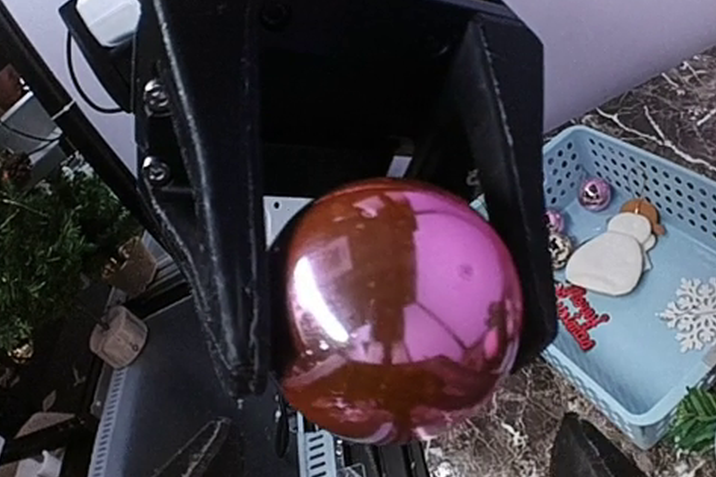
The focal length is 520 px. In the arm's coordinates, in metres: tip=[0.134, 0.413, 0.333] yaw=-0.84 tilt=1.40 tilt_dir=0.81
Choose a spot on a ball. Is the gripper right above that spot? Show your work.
Ball: at (404, 285)
Going straight down, the gripper lands at: (398, 450)
Offset right in the image ≈ 0.019 m
Offset up in the image ≈ 0.006 m
Image right, in the arm's axes = (cos(yaw), sin(yaw)) = (cos(-0.84), sin(-0.84)) = (0.667, -0.745)
Image up, in the arm's axes = (-sin(yaw), cos(yaw)) = (0.745, 0.667)
Move = offset right × image right + offset up × image up = 0.019 × (0.667, -0.745) + 0.006 × (0.745, 0.667) = (0.017, -0.010) m
New position = tip + move = (0.134, 0.413) + (0.017, -0.010) = (0.151, 0.403) m
Length of the move = √(0.017² + (-0.010)²) = 0.01972 m
Lined up (within 0.02 m)? 0.01972 < 0.02, so yes
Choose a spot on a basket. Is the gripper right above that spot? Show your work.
Basket: at (638, 374)
Going straight down, the gripper lands at: (398, 450)
Offset right in the image ≈ 0.078 m
Offset up in the image ≈ 0.173 m
Image right, in the arm's axes = (cos(yaw), sin(yaw)) = (cos(-0.84), sin(-0.84)) = (0.667, -0.745)
Image up, in the arm's axes = (-sin(yaw), cos(yaw)) = (0.745, 0.667)
Move = offset right × image right + offset up × image up = 0.078 × (0.667, -0.745) + 0.173 × (0.745, 0.667) = (0.181, 0.057) m
New position = tip + move = (0.134, 0.413) + (0.181, 0.057) = (0.315, 0.470) m
Length of the move = √(0.181² + 0.057²) = 0.190 m
Lined up (within 0.02 m)? 0.190 ≥ 0.02, so no
